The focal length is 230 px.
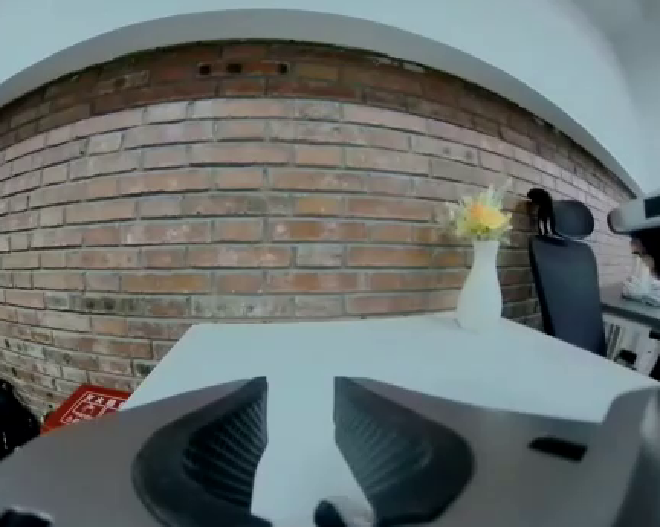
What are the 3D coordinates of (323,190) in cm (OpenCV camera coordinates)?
(-1.4, -17.2, 52.8)

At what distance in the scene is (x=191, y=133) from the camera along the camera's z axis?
44.4cm

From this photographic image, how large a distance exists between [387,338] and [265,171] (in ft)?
1.50

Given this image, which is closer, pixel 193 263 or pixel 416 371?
pixel 416 371

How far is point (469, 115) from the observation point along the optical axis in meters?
0.61

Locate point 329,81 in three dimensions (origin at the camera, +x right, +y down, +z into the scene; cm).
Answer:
(1.0, -46.3, 50.3)

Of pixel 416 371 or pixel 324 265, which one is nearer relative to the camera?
pixel 416 371

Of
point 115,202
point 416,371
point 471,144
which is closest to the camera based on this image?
point 416,371

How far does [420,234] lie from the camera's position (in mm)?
599

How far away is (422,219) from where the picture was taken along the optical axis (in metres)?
0.60

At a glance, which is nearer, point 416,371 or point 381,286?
point 416,371

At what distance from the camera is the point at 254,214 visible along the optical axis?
1.634ft

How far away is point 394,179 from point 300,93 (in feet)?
1.04

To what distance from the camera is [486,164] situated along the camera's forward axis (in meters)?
0.64

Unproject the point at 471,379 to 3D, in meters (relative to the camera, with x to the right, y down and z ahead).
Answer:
(0.227, 0.180, 0.320)

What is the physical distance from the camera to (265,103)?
475 millimetres

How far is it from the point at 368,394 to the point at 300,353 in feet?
1.17

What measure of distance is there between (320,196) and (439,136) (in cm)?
39.5

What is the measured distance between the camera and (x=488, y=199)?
438mm

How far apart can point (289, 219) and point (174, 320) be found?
374 millimetres

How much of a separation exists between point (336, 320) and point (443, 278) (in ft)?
1.07

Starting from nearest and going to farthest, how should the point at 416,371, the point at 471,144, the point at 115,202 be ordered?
the point at 416,371, the point at 115,202, the point at 471,144

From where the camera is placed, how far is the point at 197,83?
1.407 feet
